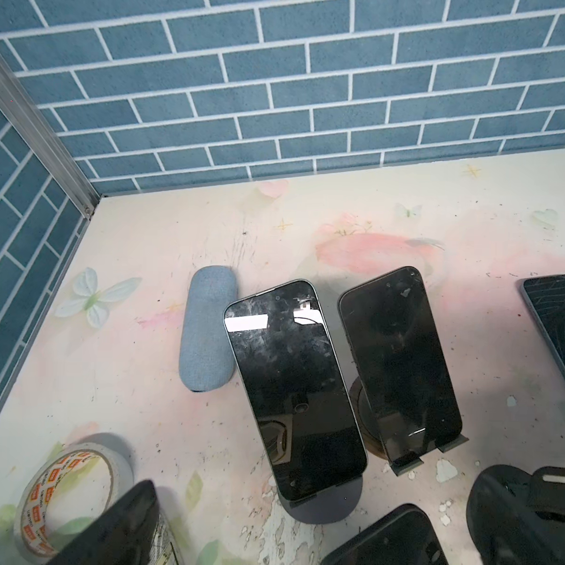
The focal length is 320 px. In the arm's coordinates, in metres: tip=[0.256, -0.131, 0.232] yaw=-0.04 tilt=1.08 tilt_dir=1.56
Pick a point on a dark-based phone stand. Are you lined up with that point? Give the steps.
Dark-based phone stand: at (331, 504)
Where the gripper would land, going straight down: (320, 530)
Gap right in the picture: about 0.011 m
Gap up in the picture: about 0.018 m
Picture right, in the arm's axes = (cos(yaw), sin(yaw)) = (cos(-0.04), sin(-0.04)) = (0.999, -0.040)
Picture up, in the arm's axes = (-sin(yaw), cos(yaw)) = (0.040, 0.999)
Move = gap right * picture right + gap up * picture up = 0.011 * (0.999, -0.040) + 0.018 * (0.040, 0.999) = (0.012, 0.018) m
New position = tip + move = (0.256, -0.131) + (0.012, 0.018) = (0.268, -0.113) m
Distance to move = sqrt(0.012^2 + 0.018^2) = 0.022 m
Lined up (within 0.02 m)? 0.022 >= 0.02, so no
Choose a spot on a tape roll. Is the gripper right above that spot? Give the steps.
Tape roll: at (29, 524)
Where the gripper would land, going straight down: (320, 530)
Gap right in the picture: about -0.264 m
Gap up in the picture: about 0.006 m
Picture right, in the arm's axes = (cos(yaw), sin(yaw)) = (cos(-0.04), sin(-0.04)) = (0.999, -0.040)
Picture up, in the arm's axes = (-sin(yaw), cos(yaw)) = (0.040, 0.999)
Move = gap right * picture right + gap up * picture up = -0.264 * (0.999, -0.040) + 0.006 * (0.040, 0.999) = (-0.263, 0.017) m
New position = tip + move = (0.256, -0.131) + (-0.263, 0.017) = (-0.007, -0.114) m
Distance to move = sqrt((-0.263)^2 + 0.017^2) = 0.264 m
Lined up (within 0.02 m)? 0.264 >= 0.02, so no
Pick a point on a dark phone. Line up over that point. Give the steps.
Dark phone: at (278, 334)
Where the gripper would land, going straight down: (320, 530)
Gap right in the picture: about -0.026 m
Gap up in the picture: about 0.108 m
Picture right, in the arm's axes = (cos(yaw), sin(yaw)) = (cos(-0.04), sin(-0.04)) = (0.999, -0.040)
Picture up, in the arm's axes = (-sin(yaw), cos(yaw)) = (0.040, 0.999)
Move = gap right * picture right + gap up * picture up = -0.026 * (0.999, -0.040) + 0.108 * (0.040, 0.999) = (-0.022, 0.109) m
New position = tip + move = (0.256, -0.131) + (-0.022, 0.109) = (0.234, -0.022) m
Distance to move = sqrt((-0.022)^2 + 0.109^2) = 0.111 m
Already lined up (within 0.02 m)? 0.111 >= 0.02, so no
